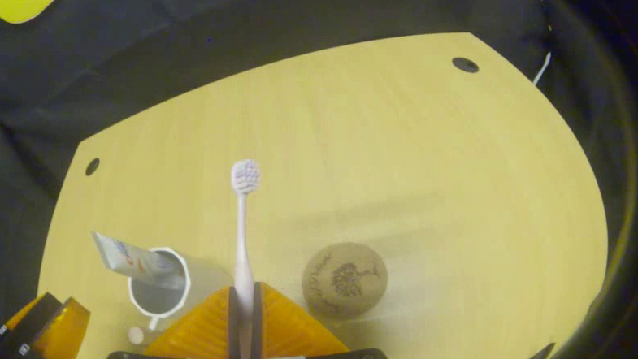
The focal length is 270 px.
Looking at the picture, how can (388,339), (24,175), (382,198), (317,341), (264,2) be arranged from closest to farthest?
(317,341) → (388,339) → (382,198) → (264,2) → (24,175)

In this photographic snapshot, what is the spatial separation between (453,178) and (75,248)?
661mm

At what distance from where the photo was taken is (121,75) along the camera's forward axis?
1.663ft

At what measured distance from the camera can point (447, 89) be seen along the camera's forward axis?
16.22 inches

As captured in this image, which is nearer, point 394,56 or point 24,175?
point 394,56

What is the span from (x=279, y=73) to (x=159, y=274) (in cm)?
49.5

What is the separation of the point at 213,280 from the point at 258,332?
16.5cm

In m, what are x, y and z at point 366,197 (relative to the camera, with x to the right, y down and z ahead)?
(0.060, 0.023, 0.326)

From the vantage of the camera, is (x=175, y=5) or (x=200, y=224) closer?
(x=200, y=224)

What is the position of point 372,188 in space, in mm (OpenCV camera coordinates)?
(68, 10, 333)

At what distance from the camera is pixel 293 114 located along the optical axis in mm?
440

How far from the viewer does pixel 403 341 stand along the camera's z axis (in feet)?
0.725

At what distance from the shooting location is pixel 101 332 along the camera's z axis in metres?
0.236

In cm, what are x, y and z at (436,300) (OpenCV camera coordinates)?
(13.9, 13.7, 24.1)

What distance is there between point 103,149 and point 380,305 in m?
0.712

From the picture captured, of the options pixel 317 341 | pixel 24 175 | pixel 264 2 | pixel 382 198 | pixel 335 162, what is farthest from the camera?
pixel 24 175

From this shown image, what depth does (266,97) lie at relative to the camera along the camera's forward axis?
48.7 cm

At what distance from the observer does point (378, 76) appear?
0.462m

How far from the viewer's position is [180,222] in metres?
0.340

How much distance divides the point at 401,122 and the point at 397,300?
27.6 centimetres

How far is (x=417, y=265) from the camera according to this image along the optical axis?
0.881ft

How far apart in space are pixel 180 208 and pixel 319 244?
21.8 cm

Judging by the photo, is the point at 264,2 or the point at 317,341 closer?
the point at 317,341
